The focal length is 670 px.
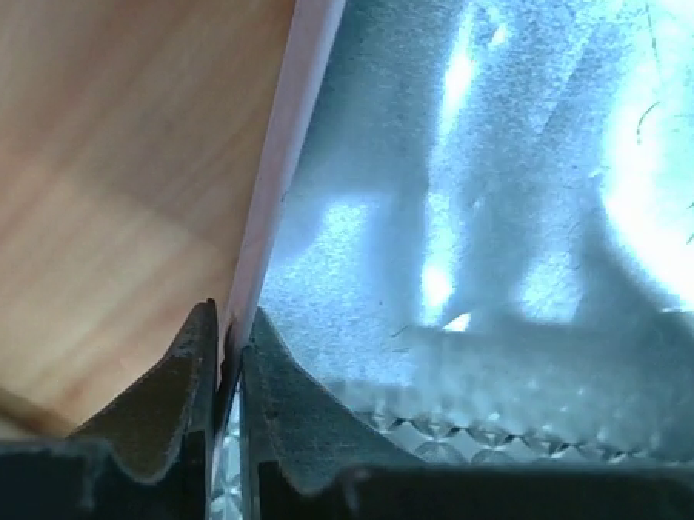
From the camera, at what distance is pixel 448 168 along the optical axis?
0.150 metres

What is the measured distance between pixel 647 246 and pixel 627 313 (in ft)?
0.072

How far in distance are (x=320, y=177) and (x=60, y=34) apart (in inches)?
2.49

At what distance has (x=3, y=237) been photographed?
0.162 m

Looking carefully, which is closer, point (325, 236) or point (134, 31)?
point (134, 31)

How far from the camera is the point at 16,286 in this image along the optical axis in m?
0.174

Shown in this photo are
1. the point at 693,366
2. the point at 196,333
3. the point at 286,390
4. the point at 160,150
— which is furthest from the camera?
the point at 693,366

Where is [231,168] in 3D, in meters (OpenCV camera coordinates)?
(-0.027, -0.021, 0.150)

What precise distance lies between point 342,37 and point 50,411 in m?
0.164

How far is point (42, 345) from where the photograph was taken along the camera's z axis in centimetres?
19.2

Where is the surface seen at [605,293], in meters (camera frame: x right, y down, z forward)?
(0.062, 0.008, 0.176)

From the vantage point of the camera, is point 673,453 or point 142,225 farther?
point 673,453

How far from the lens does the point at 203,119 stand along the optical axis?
0.141 meters

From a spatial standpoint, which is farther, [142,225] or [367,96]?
[142,225]

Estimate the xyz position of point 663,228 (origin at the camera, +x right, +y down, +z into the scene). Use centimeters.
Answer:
(7.0, -0.7, 16.3)

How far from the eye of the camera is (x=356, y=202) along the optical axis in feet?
0.510

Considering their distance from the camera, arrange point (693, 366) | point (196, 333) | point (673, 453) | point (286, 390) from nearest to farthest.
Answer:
point (286, 390) < point (196, 333) < point (693, 366) < point (673, 453)

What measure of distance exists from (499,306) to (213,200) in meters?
0.078

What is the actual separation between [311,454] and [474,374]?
0.131 m

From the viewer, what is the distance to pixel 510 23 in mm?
128

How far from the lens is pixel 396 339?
187 millimetres

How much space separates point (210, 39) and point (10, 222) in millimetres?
74

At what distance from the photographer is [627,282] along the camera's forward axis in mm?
174
